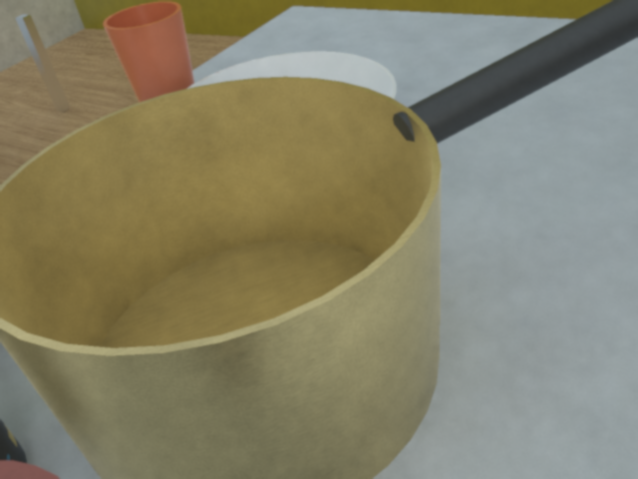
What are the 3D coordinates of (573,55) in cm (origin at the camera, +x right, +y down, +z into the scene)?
(12.0, -8.7, 28.8)

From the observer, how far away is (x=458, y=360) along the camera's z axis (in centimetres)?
31.0

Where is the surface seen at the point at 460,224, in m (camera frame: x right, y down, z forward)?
(0.092, -0.010, 0.396)

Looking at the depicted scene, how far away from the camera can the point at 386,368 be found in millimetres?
232

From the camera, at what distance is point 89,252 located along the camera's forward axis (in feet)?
1.106

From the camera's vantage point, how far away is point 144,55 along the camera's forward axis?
0.498m

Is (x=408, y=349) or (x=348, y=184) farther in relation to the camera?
(x=348, y=184)

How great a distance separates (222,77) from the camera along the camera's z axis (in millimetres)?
538

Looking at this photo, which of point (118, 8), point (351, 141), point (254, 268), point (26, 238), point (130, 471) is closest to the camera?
point (130, 471)

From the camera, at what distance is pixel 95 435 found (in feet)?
0.747

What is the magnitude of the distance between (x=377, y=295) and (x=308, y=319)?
28mm

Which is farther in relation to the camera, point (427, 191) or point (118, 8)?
point (118, 8)

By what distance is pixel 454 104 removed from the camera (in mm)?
281

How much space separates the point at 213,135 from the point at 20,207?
0.114m

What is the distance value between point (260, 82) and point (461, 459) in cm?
21.7

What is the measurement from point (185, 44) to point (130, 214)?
0.738 feet

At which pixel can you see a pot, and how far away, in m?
(244, 250), 0.400 m

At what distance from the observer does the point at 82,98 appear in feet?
8.265
